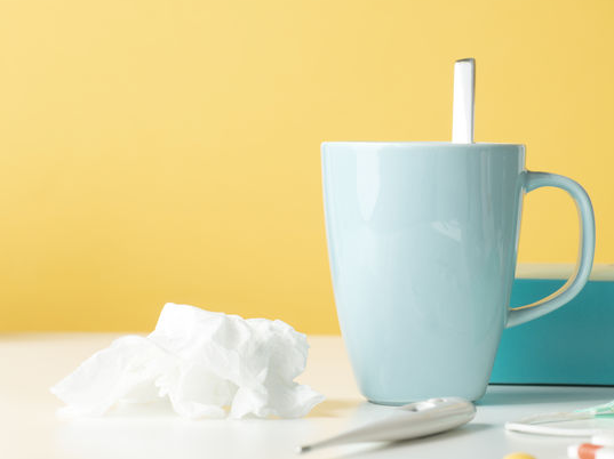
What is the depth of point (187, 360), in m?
0.887
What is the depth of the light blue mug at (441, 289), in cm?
89.3
